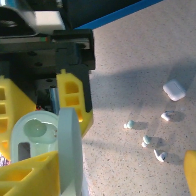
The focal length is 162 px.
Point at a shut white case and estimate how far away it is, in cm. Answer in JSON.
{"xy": [174, 89], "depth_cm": 41.9}
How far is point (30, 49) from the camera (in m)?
0.127
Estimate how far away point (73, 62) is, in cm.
13.0
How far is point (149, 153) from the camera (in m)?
0.373
